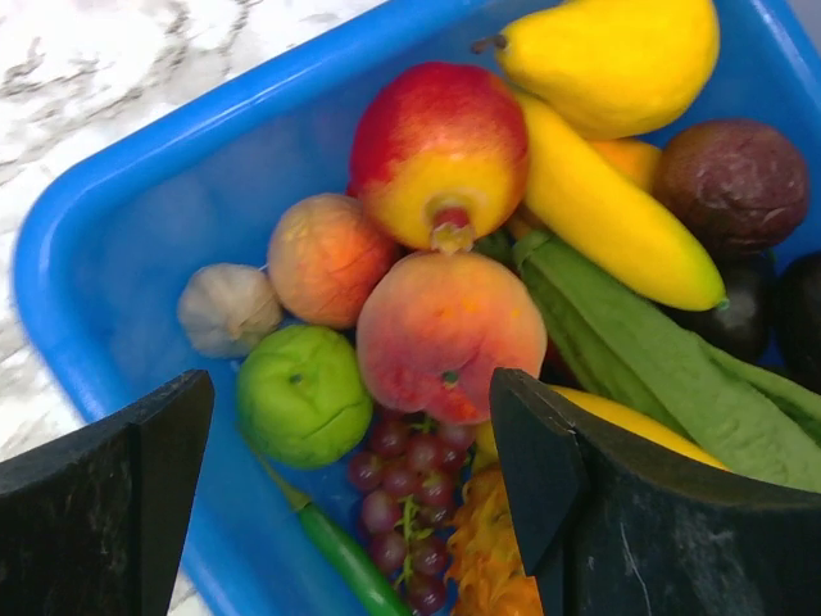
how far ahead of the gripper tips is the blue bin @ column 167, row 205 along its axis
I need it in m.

0.081m

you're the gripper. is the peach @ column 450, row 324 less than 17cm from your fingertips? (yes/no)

yes

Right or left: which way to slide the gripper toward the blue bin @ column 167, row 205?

left

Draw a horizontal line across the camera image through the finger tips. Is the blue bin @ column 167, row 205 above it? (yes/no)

yes

